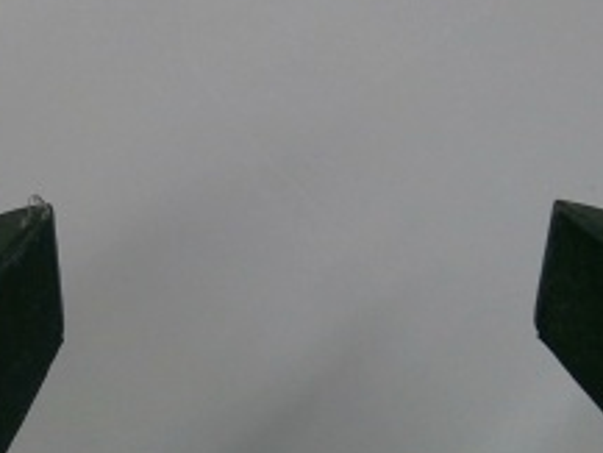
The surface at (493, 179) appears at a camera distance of 20 centimeters.
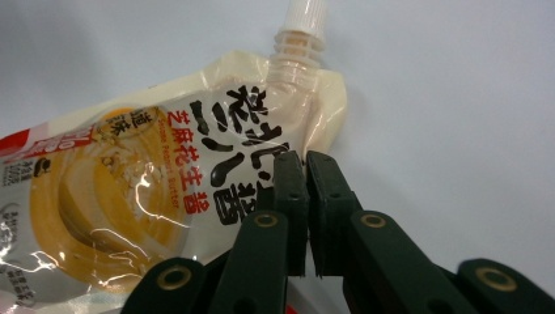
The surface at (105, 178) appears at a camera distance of 10 centimeters.
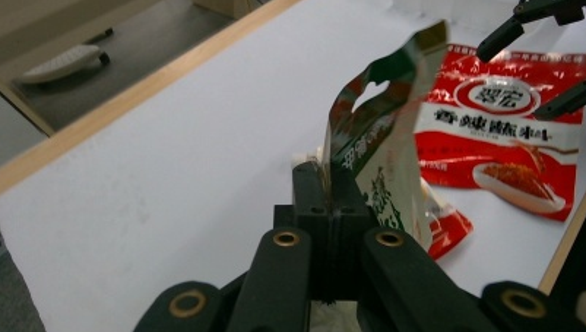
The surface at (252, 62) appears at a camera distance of 49 centimeters.
